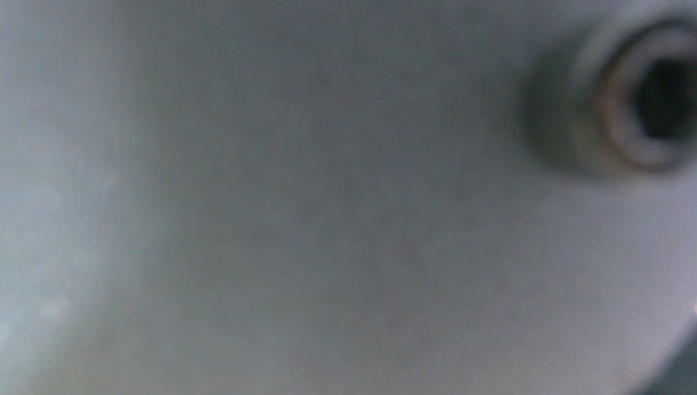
How far is point (571, 317) from me, looking through this camera? Tell me briefly.
=> Roughly 1.2 inches.
Report the depth value at point (470, 335). Tell me briefly.
=> 1.4 inches, roughly.
Camera distance of point (34, 295)? Tell me briefly.
=> Somewhere near 1.0 inches.
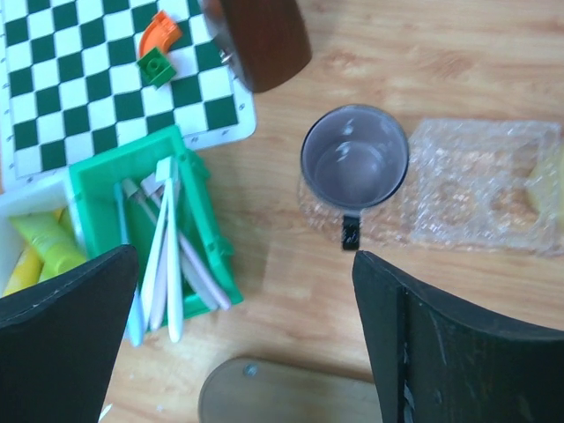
How far is point (531, 228) from me, looking through this camera? Tell me briefly.
=> Roughly 11.9 inches.
Report the depth value at point (276, 345). Tell me briefly.
=> 15.6 inches, roughly.
Camera distance of point (204, 324)? Tell me briefly.
=> Somewhere near 16.1 inches.
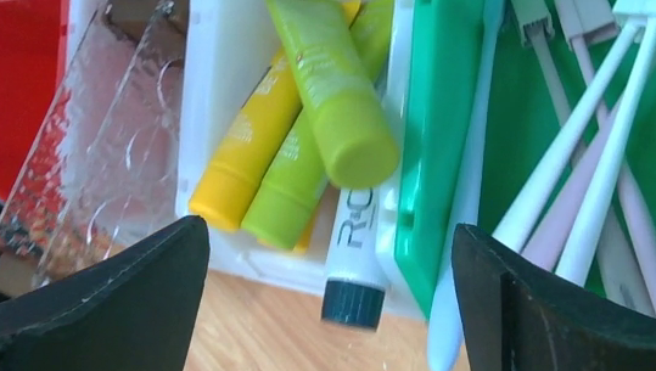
How far is point (211, 348) from me, looking through this camera? Tell me briefly.
=> Roughly 15.0 inches.
Report the depth value at point (300, 172). Tell me briefly.
=> 9.9 inches, roughly.
Camera distance of point (272, 23)? Tell me briefly.
=> Somewhere near 11.6 inches.
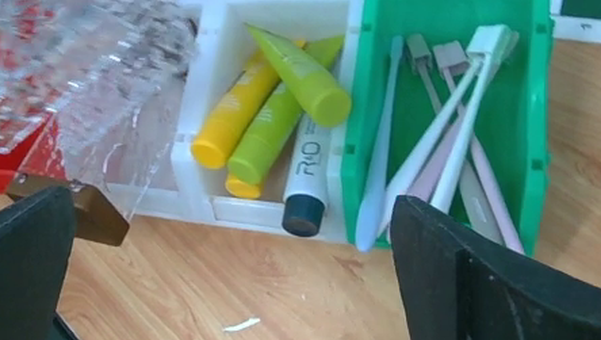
How far is point (26, 205) from me, looking through this camera? Tell me briefly.
=> Roughly 4.7 inches.
Report the depth value at point (413, 130). Tell me briefly.
=> 17.7 inches, roughly.
Camera distance of point (348, 263)? Tell me briefly.
=> Somewhere near 17.9 inches.
